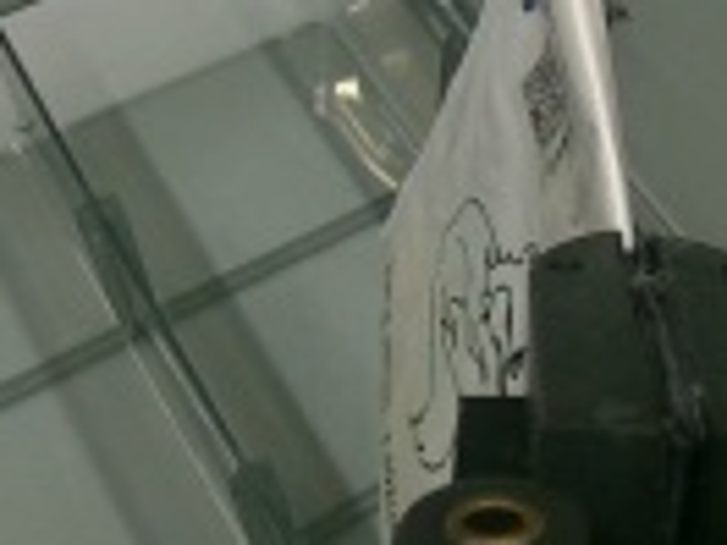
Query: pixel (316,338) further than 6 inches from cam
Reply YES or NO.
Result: YES
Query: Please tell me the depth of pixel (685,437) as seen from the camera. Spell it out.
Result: three inches
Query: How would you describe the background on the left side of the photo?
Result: It is a greyish-green, glossy background crossed by darker lines, with some bright reflections.
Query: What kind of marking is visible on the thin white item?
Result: It bears a drawing made of dark, curving lines.
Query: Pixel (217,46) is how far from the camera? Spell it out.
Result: nine inches
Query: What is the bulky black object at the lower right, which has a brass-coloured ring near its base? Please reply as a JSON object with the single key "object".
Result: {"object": "part of a gripper"}
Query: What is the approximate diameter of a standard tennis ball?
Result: A standard tennis ball is approximately 6.7 centimetres in diameter.
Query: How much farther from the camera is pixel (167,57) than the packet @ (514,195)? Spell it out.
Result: five inches
